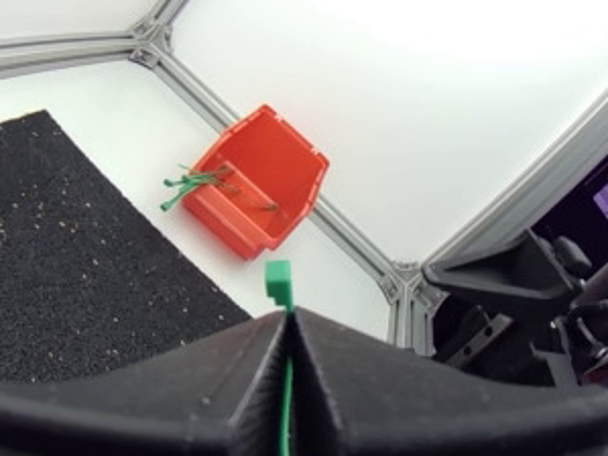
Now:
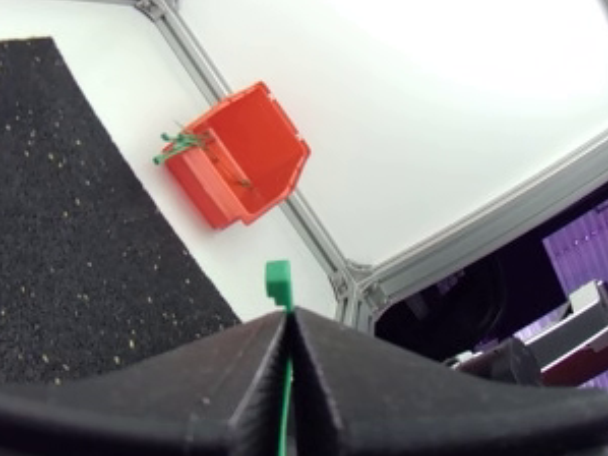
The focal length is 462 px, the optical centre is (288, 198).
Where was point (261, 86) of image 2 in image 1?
[265, 109]
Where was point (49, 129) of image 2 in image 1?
[57, 198]
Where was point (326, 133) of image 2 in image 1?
[342, 139]
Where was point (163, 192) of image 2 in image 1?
[184, 234]
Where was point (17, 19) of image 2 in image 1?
[9, 100]
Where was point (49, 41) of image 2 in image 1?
[44, 114]
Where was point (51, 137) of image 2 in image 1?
[60, 205]
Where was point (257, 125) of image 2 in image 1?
[270, 148]
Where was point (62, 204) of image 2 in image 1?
[79, 267]
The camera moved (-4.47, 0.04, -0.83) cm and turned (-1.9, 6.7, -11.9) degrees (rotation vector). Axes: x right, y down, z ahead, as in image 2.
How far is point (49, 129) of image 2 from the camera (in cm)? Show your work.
Match in image 1: (57, 198)
Lens distortion: too large to triangulate
Depth by eye ≈ 41.5 cm
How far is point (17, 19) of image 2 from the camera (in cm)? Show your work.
Match in image 1: (9, 100)
Lens distortion: too large to triangulate
Depth by eye ≈ 46.0 cm
